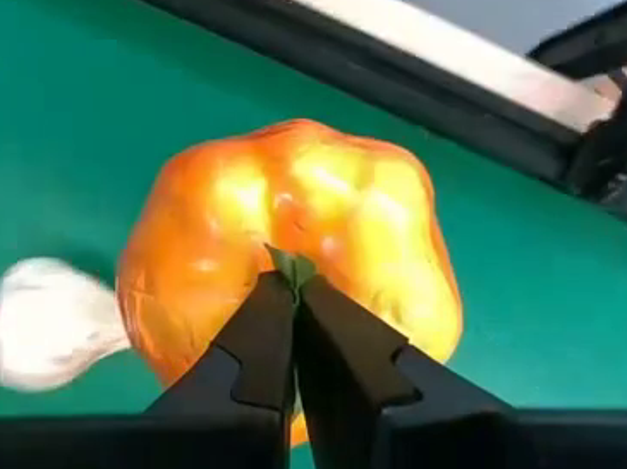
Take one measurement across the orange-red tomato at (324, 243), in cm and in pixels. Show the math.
Physical size ≈ 7.2 cm
Endpoints: (119, 263), (441, 233)
Size in the image = √((441 - 119)² + (263 - 233)²) = 323 px
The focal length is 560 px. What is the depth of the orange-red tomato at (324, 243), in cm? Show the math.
Depth = focal length × physical size / size in the image = 560 × 7.2 / 323 = 12.5 cm
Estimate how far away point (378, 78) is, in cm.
21.8
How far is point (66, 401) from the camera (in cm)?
22.9
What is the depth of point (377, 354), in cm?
7.2
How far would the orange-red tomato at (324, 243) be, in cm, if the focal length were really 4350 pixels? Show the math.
Depth = focal length × physical size / size in the image = 4350 × 7.2 / 323 = 97.0 cm
